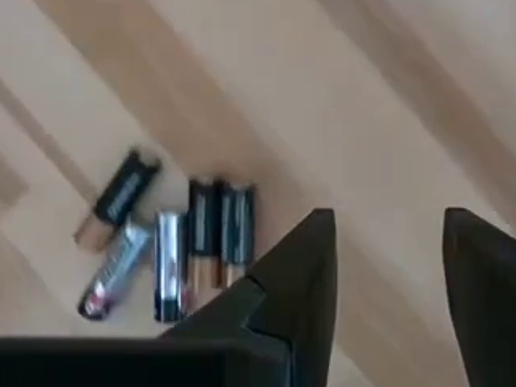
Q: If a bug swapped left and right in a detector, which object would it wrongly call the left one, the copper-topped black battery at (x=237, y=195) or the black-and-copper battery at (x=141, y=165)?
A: the copper-topped black battery
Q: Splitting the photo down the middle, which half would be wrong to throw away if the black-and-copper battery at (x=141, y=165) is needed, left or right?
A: left
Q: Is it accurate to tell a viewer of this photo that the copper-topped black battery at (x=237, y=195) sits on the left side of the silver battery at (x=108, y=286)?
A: no
